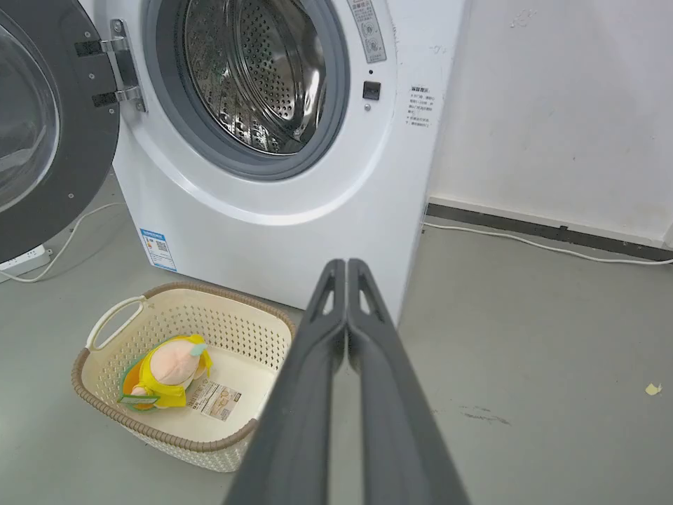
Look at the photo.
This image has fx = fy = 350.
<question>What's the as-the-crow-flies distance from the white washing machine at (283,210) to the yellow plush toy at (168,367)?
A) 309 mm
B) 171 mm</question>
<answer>A</answer>
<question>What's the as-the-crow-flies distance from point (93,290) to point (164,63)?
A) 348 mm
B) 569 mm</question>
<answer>B</answer>
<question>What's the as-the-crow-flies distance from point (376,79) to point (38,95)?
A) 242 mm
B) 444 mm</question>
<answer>B</answer>
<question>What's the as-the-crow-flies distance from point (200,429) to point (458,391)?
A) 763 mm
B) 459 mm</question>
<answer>B</answer>
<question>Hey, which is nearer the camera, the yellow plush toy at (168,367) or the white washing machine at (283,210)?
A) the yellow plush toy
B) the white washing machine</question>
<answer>A</answer>
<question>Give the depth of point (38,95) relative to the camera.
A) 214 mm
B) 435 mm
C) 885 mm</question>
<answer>B</answer>
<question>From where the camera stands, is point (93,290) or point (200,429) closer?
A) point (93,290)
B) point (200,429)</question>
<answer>B</answer>
